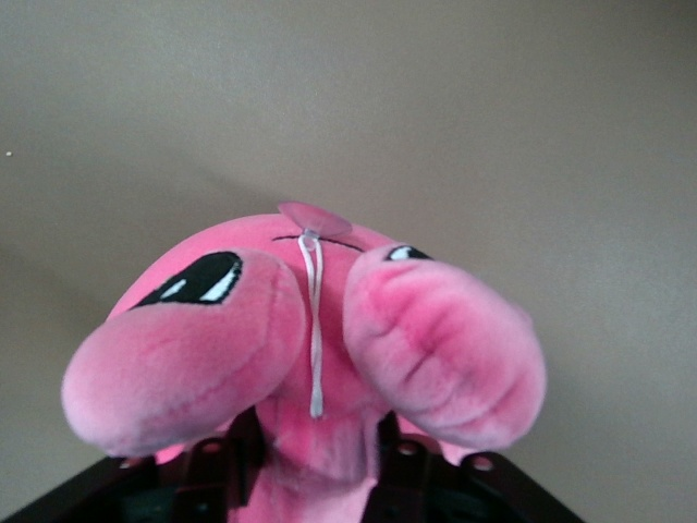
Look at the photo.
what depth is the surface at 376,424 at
14.8 centimetres

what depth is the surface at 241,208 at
25.6 centimetres

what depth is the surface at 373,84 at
24.5 centimetres

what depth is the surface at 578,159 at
24.7 centimetres

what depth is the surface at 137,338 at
11.3 centimetres

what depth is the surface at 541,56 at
24.0 centimetres

